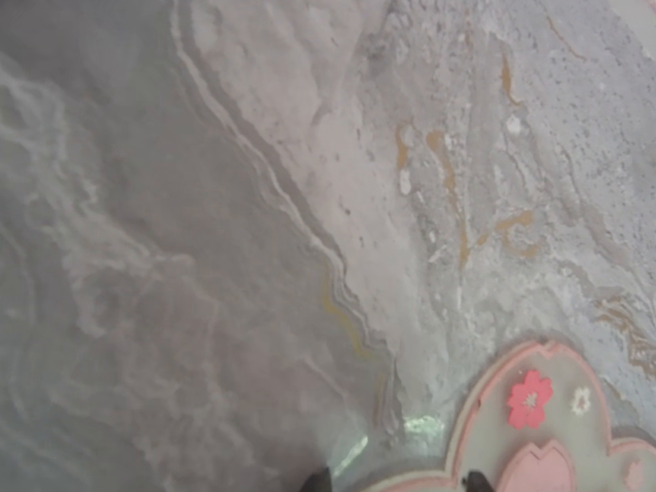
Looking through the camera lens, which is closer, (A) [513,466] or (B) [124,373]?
(B) [124,373]

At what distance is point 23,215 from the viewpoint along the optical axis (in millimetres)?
84

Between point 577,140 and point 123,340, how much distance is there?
0.139m

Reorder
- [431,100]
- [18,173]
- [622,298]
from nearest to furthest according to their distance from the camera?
[18,173] → [431,100] → [622,298]

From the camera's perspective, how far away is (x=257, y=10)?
96 millimetres

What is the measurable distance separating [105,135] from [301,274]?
0.151 feet

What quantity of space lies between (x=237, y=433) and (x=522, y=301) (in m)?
0.087

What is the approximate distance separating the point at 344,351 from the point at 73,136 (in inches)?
2.73

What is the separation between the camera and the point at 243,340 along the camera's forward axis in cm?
9.4

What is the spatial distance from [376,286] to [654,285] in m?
0.118

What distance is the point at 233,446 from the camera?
0.093m

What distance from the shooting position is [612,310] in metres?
0.128

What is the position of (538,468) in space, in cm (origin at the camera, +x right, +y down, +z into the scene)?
(6.9, 6.8, 11.8)

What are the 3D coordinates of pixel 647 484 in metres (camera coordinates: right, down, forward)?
(0.125, 0.088, 0.133)

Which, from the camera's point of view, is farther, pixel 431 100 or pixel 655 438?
pixel 655 438

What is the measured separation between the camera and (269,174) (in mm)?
96

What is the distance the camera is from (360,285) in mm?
102

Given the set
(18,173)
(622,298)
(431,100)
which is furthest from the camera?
(622,298)

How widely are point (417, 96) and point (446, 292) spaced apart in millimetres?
51

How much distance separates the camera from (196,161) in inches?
3.62

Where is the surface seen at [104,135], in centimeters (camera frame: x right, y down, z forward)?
(-4.2, -2.0, 8.8)

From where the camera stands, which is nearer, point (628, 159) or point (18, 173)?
point (18, 173)

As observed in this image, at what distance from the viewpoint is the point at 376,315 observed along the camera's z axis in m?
0.103
